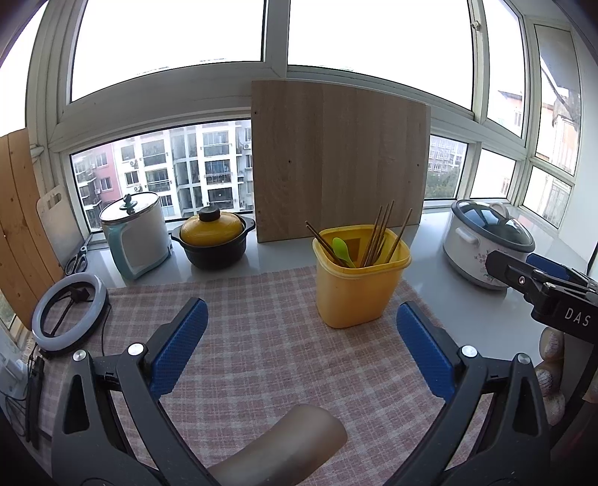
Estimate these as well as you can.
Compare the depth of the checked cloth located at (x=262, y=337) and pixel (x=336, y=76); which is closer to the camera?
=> That's the checked cloth located at (x=262, y=337).
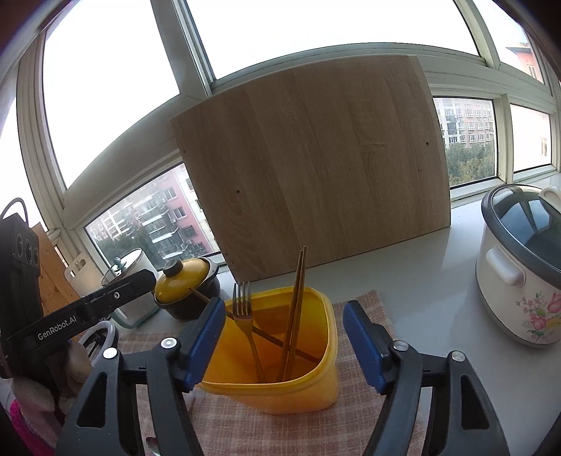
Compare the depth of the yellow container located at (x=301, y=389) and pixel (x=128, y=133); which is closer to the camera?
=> That's the yellow container located at (x=301, y=389).
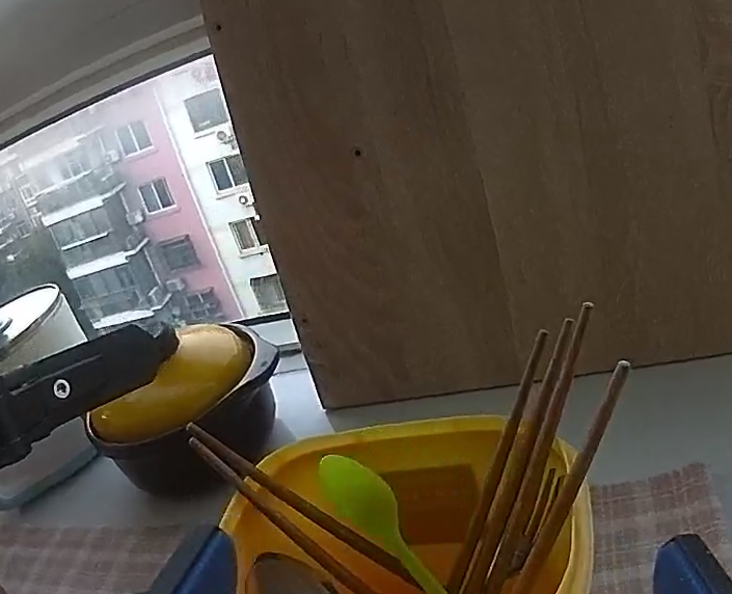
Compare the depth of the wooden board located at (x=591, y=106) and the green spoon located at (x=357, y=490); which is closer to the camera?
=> That's the green spoon.
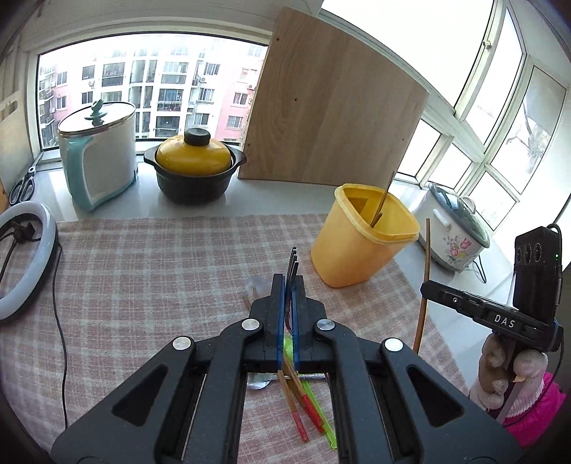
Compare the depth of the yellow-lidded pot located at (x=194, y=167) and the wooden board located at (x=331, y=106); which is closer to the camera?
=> That's the yellow-lidded pot.
